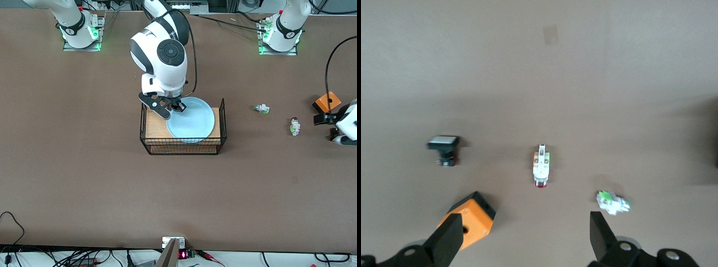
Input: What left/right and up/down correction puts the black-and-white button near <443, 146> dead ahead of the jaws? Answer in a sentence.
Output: Translate 173 millimetres left and 22 millimetres up.
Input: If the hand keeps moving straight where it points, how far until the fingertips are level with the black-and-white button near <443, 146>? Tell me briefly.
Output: 243 millimetres from the fingertips.
